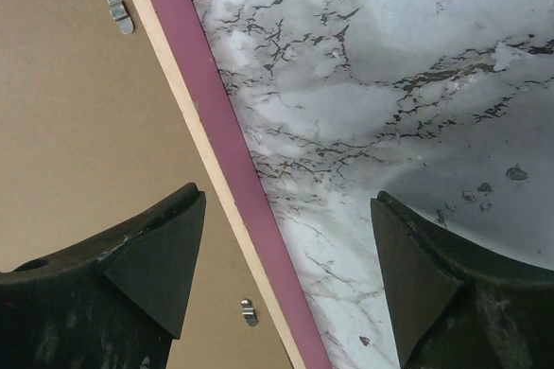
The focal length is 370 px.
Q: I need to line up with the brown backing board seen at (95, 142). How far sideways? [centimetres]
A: 13.8 cm to the left
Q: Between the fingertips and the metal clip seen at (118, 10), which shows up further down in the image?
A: the fingertips
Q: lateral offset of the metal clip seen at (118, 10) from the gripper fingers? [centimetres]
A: 9.1 cm to the left
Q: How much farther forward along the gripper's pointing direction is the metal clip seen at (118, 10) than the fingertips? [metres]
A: roughly 0.102 m
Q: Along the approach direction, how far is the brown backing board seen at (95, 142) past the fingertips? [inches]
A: roughly 3.6 in
